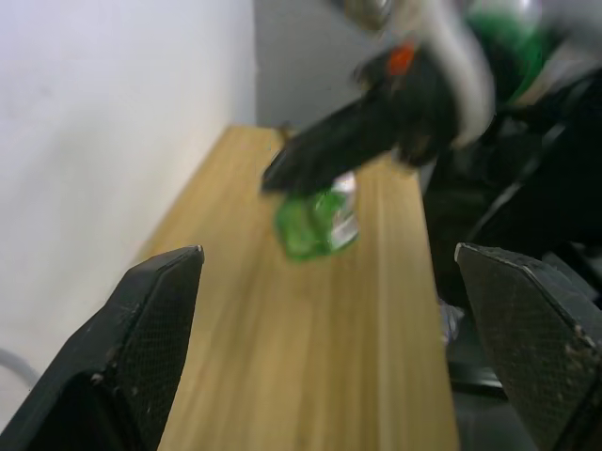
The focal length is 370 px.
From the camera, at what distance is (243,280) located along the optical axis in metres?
0.356

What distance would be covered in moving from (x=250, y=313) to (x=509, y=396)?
269 millimetres

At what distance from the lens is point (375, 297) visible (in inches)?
13.57

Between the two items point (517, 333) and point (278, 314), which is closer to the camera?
point (517, 333)

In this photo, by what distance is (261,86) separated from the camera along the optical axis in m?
0.742

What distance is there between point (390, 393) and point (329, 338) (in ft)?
0.208

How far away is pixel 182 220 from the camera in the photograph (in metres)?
0.421

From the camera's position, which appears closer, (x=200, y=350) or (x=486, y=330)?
(x=486, y=330)

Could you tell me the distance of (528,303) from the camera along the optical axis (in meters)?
0.073

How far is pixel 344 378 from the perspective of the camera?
0.287 meters

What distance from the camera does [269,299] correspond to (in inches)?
13.42

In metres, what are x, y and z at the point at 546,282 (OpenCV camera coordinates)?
(0.048, 0.011, 0.072)

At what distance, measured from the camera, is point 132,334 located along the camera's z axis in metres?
0.063

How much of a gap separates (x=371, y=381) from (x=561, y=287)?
24.1 cm

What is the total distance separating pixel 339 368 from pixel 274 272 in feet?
0.371

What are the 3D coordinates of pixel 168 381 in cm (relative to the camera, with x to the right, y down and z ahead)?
(-2.7, 3.2, 7.6)

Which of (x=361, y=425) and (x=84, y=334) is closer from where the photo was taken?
(x=84, y=334)

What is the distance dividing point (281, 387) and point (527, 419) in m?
0.232

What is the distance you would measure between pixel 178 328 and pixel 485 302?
7.2cm

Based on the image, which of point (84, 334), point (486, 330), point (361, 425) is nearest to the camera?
point (84, 334)

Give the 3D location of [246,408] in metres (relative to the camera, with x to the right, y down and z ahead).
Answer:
(-0.039, 0.133, 0.267)

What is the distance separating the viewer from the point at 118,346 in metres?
0.060

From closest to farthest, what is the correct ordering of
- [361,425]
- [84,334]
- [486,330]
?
[84,334] → [486,330] → [361,425]
